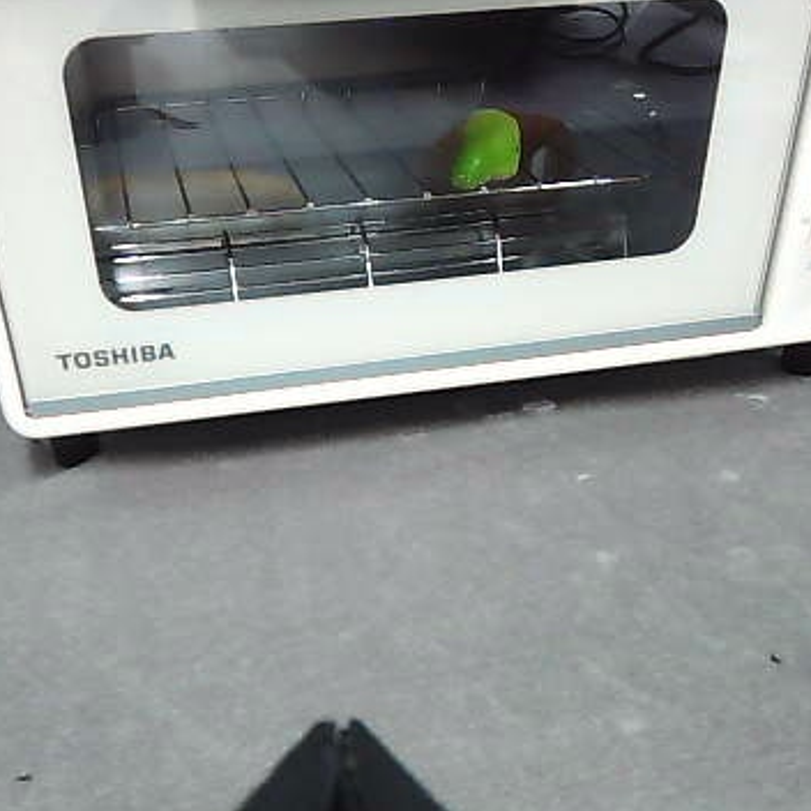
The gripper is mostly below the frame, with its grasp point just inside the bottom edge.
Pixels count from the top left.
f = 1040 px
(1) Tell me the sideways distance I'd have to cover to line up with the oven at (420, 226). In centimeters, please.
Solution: right 2.9 centimeters
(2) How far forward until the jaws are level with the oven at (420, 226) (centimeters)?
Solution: 28.8 centimeters
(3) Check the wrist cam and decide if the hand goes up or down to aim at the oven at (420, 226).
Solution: up
